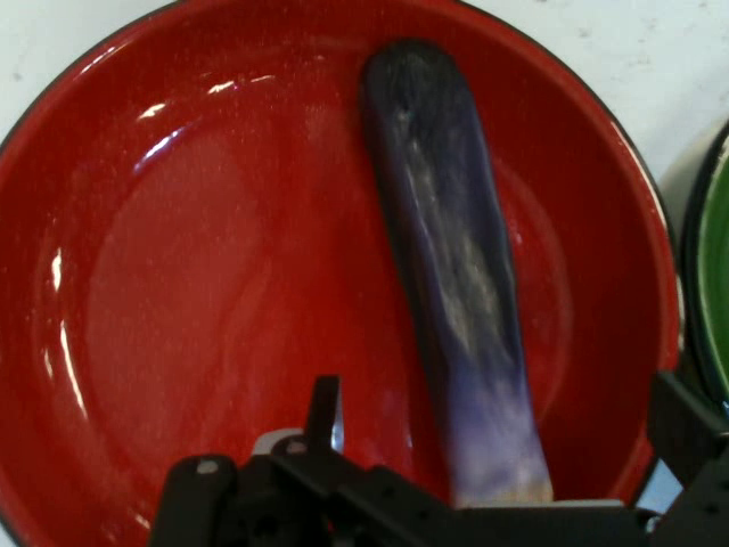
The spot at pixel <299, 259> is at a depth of 26 cm.
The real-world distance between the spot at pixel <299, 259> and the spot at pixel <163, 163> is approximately 7 cm.
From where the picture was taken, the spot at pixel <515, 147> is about 27 cm away.
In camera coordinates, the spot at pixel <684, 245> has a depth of 24 cm.
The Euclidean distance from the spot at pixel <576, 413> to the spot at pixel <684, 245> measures 7 cm.
